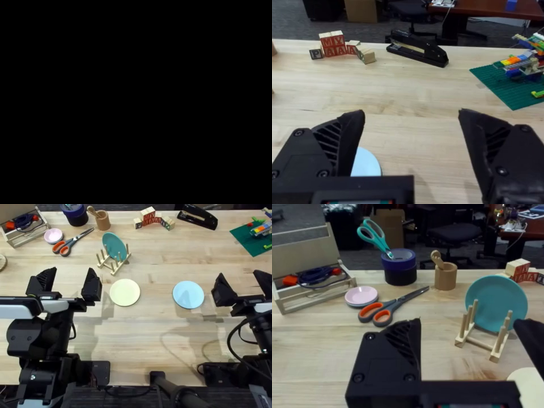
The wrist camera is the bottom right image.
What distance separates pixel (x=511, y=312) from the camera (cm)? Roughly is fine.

Approximately 35cm.

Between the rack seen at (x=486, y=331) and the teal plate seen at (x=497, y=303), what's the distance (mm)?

I'd say 68mm.

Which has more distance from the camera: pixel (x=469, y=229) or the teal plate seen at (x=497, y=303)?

Pixel (x=469, y=229), by depth.

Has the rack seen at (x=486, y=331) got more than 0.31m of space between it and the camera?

Yes.

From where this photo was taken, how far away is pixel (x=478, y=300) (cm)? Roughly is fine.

40cm or so.

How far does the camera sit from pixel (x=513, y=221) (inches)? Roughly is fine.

Pixel (x=513, y=221) sits about 54in away.

